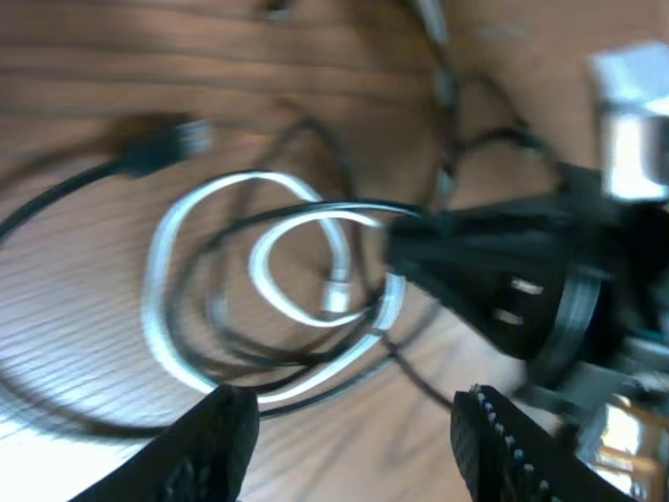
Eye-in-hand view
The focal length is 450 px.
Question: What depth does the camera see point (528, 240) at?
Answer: 0.172 meters

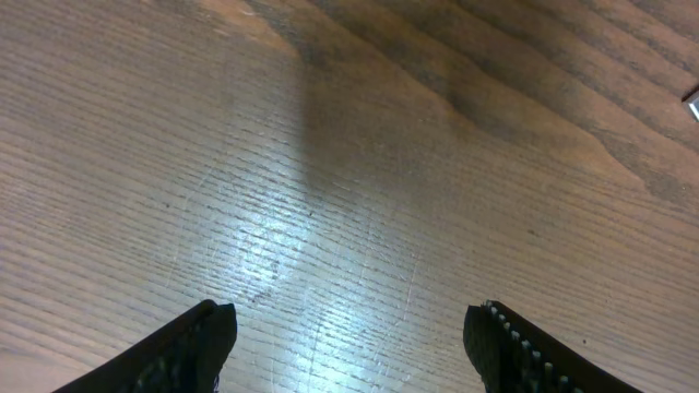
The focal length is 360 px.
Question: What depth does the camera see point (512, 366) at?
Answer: 0.078 meters

